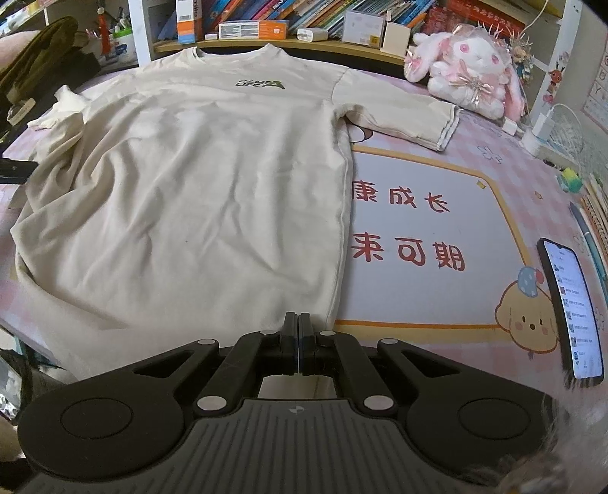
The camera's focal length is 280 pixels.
Prompt: For this image, is the camera closer to the cream T-shirt at pixel (198, 182) or not, when compared with the point at (441, 424)?
[A] Yes
[B] No
Response: B

Prompt: Does the point at (424, 329) lie farther from the camera than the pink plush rabbit at pixel (471, 64)?
[A] No
[B] Yes
Response: A

Prompt: Please report the distance between the lens and the point at (131, 309).
[A] 33.0cm
[B] 8.1cm
[C] 4.0cm
[D] 16.3cm
Response: D

Prompt: Length of the straight line joining the cream T-shirt at pixel (198, 182) and the pink plush rabbit at pixel (471, 64)?
[A] 82.7cm
[B] 237.9cm
[C] 140.3cm
[D] 48.8cm
Response: D

Prompt: Based on this photo, what's the distance between the point at (131, 309) and the point at (157, 106)?
[A] 30.8cm
[B] 19.9cm
Response: A

